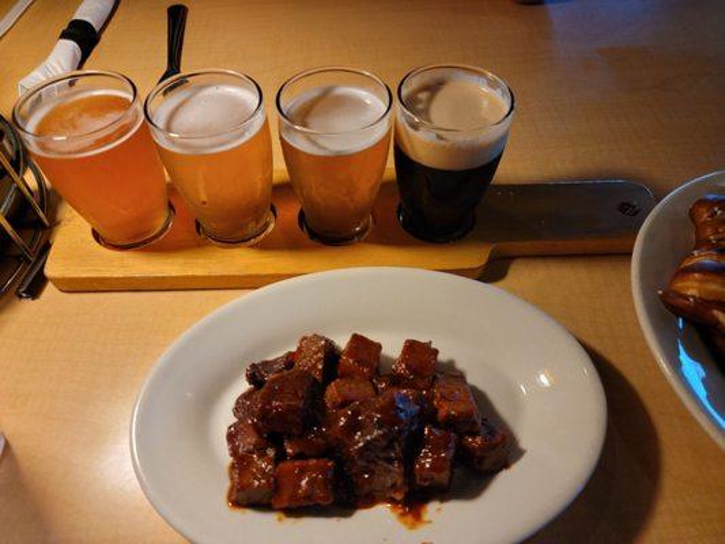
lens-to-glass of pale beer at (98, 154) distance	21.0 inches
the glass of pale beer at (98, 154) length	4.6 inches
the glass of pale beer at (98, 154) aperture needed	2.7 inches
which farther the wooden serving paddle or the soft pretzel at (702, 274)	the wooden serving paddle
the wooden paddle handle at (563, 218) len	4.5 inches
depth to the dark stout beer at (448, 147)	20.7 inches
